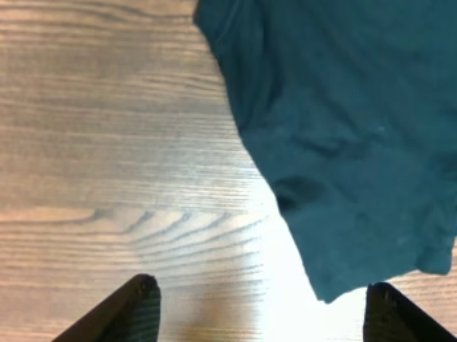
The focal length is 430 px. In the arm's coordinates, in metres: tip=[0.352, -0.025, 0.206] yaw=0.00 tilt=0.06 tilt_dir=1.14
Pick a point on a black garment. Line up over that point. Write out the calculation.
Black garment: pixel (447, 40)
Spot straight below the gripper: (256, 70)
Gap right in the picture ≈ 0.127 m
Gap up in the picture ≈ 0.021 m
Picture right, in the arm's axes = (cos(yaw), sin(yaw)) = (cos(0.00), sin(0.00)) = (1.000, 0.000)
Picture up, in the arm's axes = (-sin(yaw), cos(yaw)) = (0.000, 1.000)
Move = gap right * picture right + gap up * picture up = 0.127 * (1.000, 0.000) + 0.021 * (0.000, 1.000) = (0.127, 0.021) m
Target = tip + move = (0.352, -0.025) + (0.127, 0.021) = (0.479, -0.004) m
Distance to move = sqrt(0.127^2 + 0.021^2) = 0.129 m
Lined up before moving (within 0.02 m)? 0.129 >= 0.02, so no
